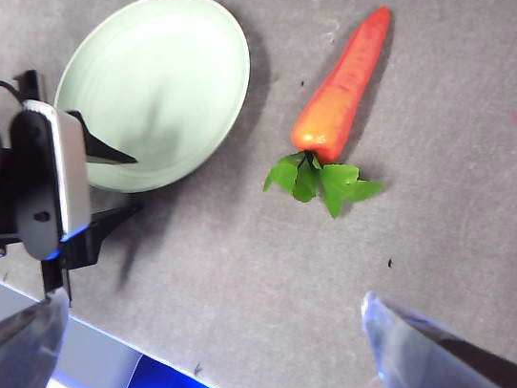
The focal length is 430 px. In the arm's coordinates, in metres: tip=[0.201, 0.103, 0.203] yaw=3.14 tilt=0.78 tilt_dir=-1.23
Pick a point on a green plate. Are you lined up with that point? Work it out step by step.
Green plate: at (164, 80)
Spot straight below the gripper: (304, 348)
Offset right in the image: about -0.116 m
Offset up in the image: about 0.249 m
Image right, in the arm's axes = (cos(yaw), sin(yaw)) = (cos(3.14), sin(3.14)) = (-1.000, 0.002)
Image up, in the arm's axes = (-sin(yaw), cos(yaw)) = (-0.002, -1.000)
Move = offset right * image right + offset up * image up = -0.116 * (-1.000, 0.002) + 0.249 * (-0.002, -1.000) = (0.116, -0.249) m
New position = tip + move = (0.201, 0.103) + (0.116, -0.249) = (0.317, -0.146) m
Distance to move = sqrt(0.116^2 + (-0.249)^2) = 0.275 m
Lined up (within 0.02 m)? 0.275 >= 0.02, so no
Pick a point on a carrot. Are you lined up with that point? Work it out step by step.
Carrot: at (340, 89)
Spot straight below the gripper: (304, 348)
Offset right in the image: about 0.043 m
Offset up in the image: about 0.181 m
Image right, in the arm's axes = (cos(yaw), sin(yaw)) = (cos(3.14), sin(3.14)) = (-1.000, 0.002)
Image up, in the arm's axes = (-sin(yaw), cos(yaw)) = (-0.002, -1.000)
Move = offset right * image right + offset up * image up = 0.043 * (-1.000, 0.002) + 0.181 * (-0.002, -1.000) = (-0.043, -0.181) m
New position = tip + move = (0.201, 0.103) + (-0.043, -0.181) = (0.158, -0.078) m
Distance to move = sqrt((-0.043)^2 + (-0.181)^2) = 0.186 m
Lined up (within 0.02 m)? 0.186 >= 0.02, so no
